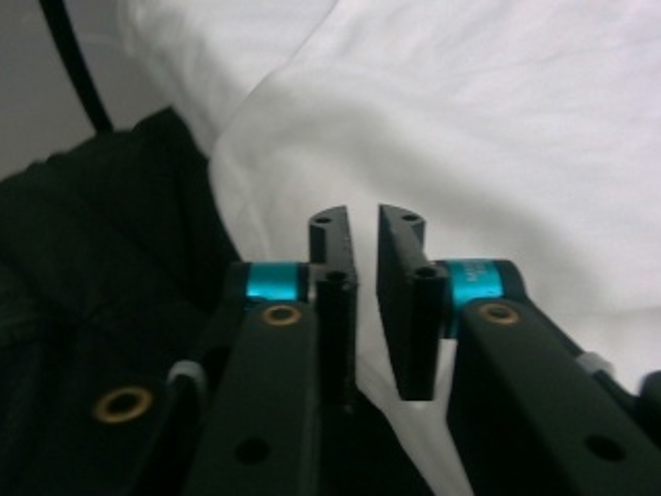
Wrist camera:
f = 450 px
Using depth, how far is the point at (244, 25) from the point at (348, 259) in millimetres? approx 182 millimeters
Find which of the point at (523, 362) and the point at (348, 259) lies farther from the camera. The point at (348, 259) is more distant.
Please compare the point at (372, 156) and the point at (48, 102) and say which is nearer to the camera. I'd say the point at (372, 156).
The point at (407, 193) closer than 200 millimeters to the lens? Yep
